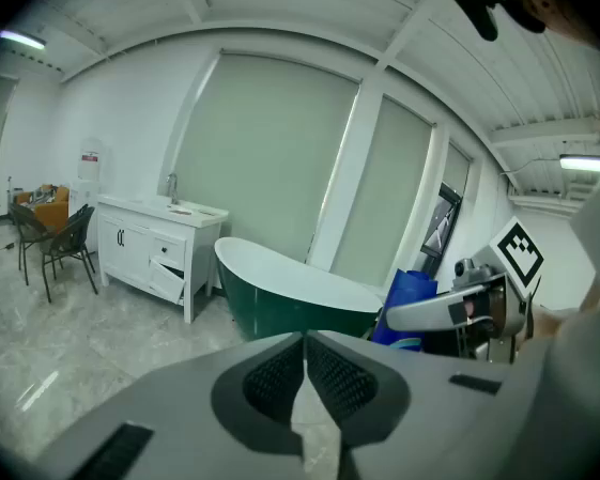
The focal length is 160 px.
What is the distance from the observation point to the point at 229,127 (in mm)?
1341

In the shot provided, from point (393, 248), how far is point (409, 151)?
3.728 feet

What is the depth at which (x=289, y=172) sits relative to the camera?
1485mm

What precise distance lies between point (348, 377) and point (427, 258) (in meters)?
2.736

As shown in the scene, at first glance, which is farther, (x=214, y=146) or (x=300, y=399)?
(x=214, y=146)

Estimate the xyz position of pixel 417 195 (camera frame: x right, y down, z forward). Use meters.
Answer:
(1.352, -0.541, 1.593)

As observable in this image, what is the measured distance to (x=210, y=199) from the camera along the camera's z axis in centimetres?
145.0

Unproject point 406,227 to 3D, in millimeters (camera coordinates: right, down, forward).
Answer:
(1234, -164, 1660)

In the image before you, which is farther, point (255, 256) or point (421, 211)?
point (421, 211)

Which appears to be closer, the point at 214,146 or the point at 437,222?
the point at 214,146

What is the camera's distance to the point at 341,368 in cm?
6.4

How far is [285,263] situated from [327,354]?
128.7cm

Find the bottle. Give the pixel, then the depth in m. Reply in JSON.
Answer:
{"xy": [410, 285], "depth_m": 0.137}

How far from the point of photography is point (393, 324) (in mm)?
123

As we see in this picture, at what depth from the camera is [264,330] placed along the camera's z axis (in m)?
0.807

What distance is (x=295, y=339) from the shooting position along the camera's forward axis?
0.290 feet

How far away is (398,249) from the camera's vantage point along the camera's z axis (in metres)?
1.701

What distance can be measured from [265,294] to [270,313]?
119 millimetres
